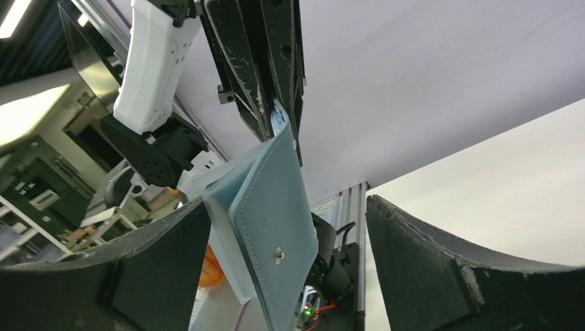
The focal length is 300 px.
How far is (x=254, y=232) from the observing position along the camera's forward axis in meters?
0.127

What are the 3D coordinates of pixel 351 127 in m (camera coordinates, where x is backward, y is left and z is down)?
(-0.696, -0.141, -0.090)

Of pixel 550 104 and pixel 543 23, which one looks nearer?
pixel 543 23

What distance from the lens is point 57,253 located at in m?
2.945

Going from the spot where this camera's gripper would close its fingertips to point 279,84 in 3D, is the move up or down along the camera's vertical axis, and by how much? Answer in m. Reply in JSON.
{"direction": "up", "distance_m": 0.074}

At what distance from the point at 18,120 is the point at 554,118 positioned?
17.469ft

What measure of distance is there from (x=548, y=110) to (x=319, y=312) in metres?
0.586

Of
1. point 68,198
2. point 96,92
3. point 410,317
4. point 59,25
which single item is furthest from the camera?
point 68,198

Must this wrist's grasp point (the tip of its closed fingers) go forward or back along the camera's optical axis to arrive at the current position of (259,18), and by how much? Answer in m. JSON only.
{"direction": "forward", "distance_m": 0.049}

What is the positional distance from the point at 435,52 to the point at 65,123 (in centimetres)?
552.3

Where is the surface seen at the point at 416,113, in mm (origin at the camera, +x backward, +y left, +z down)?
(-644, -272, -115)

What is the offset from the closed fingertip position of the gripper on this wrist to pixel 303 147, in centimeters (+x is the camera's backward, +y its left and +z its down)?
(-60.2, -3.2, -6.5)

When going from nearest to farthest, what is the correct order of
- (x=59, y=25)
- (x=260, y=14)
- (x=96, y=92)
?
(x=260, y=14) → (x=96, y=92) → (x=59, y=25)

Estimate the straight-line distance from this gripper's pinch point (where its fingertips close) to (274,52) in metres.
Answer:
0.110

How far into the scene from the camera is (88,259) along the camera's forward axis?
0.071 metres

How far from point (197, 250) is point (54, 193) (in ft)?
18.779

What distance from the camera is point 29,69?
139.14 inches

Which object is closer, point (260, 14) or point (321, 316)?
point (260, 14)

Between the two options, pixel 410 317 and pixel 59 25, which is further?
pixel 59 25

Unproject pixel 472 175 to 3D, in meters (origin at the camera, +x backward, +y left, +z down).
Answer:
(-0.546, -0.334, 0.016)

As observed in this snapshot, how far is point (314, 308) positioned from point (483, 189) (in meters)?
0.352

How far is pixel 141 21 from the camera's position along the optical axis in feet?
1.015

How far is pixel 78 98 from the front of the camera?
4643 mm

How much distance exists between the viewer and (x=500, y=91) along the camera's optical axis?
0.585 metres

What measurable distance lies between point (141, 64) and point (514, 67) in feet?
2.093

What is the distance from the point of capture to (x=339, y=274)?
1.595 feet

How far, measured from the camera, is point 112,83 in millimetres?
624
